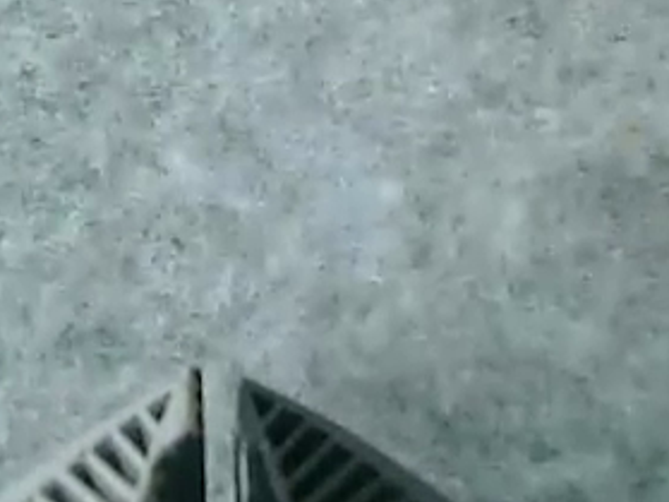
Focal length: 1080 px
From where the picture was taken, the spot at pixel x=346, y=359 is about 170 mm away.
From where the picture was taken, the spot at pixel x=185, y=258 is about 177 mm away.
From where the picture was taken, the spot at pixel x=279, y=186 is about 181 mm away.
